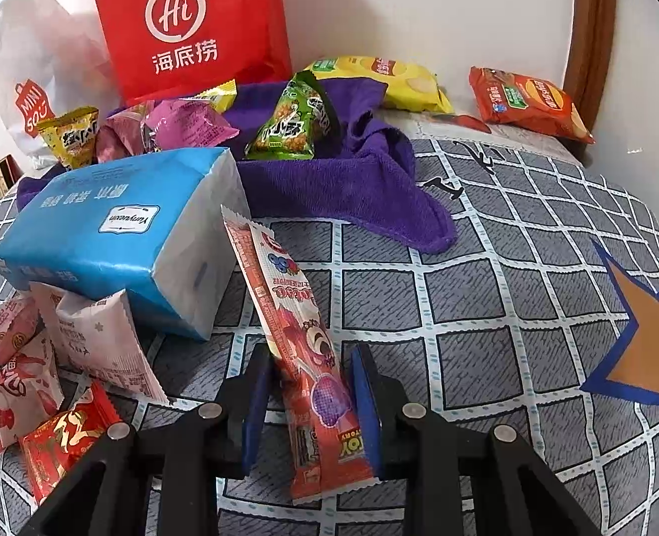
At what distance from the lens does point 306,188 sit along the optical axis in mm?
168

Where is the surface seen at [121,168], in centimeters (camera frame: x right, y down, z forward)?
(-10.9, -5.4, 12.9)

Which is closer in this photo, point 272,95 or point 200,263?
point 200,263

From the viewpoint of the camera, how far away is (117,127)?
0.740ft

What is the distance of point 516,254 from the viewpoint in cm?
15.8

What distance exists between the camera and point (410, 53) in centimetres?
35.5

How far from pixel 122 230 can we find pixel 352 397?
10.7 cm

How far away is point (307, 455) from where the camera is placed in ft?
0.31

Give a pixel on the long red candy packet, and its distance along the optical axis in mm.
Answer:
(301, 350), 105 mm

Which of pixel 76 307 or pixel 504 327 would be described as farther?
pixel 504 327

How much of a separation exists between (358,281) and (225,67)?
1.016ft

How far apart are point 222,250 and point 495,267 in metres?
0.14

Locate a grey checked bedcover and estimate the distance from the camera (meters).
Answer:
[480,315], 0.132 meters

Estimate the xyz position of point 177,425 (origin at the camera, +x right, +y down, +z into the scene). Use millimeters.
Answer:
(-40, 42, 66)

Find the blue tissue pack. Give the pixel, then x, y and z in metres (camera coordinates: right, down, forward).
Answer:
(117, 240), at (-0.080, -0.011, 0.096)

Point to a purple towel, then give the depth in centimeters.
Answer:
[346, 186], 16.4 centimeters

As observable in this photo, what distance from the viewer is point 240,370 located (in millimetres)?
120

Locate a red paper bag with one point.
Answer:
(191, 21)

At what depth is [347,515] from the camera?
0.266ft

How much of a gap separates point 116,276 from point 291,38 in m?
0.42

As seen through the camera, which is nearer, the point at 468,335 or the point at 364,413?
the point at 364,413

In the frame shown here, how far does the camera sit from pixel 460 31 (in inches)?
12.48
